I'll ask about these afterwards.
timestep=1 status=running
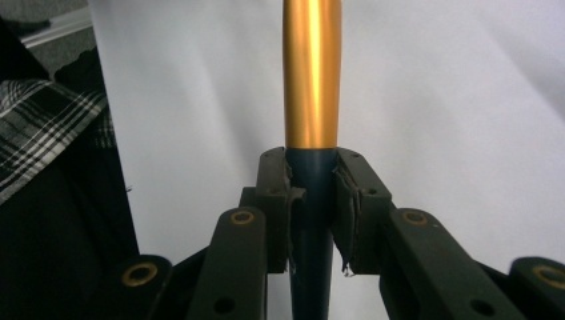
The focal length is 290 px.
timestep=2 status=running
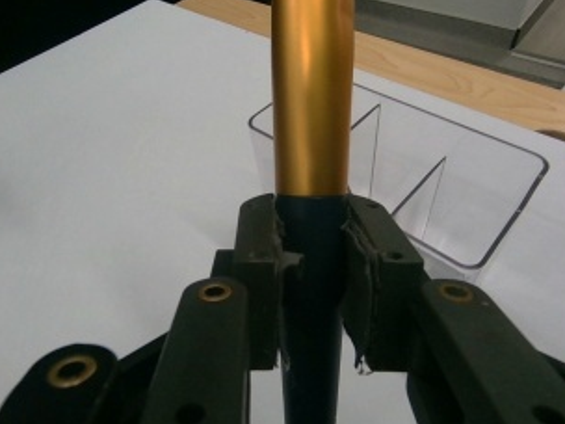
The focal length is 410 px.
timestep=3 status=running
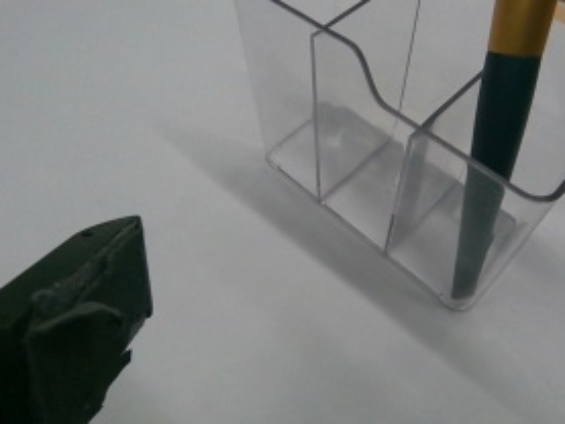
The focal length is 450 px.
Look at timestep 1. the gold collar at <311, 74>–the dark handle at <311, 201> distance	0.039 m
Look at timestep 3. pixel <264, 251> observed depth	0.208 m
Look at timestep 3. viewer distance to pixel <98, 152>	0.251 m
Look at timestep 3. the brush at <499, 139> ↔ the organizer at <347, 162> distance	0.054 m
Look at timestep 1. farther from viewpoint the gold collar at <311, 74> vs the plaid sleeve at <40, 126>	the plaid sleeve
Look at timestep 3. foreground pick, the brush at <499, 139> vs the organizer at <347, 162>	the brush
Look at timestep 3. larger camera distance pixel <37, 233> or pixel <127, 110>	pixel <127, 110>
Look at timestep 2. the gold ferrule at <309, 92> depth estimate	0.084 m
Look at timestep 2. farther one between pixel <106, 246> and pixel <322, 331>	pixel <106, 246>
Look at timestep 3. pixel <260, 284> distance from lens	0.199 m
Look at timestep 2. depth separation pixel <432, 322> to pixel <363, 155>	0.168 m
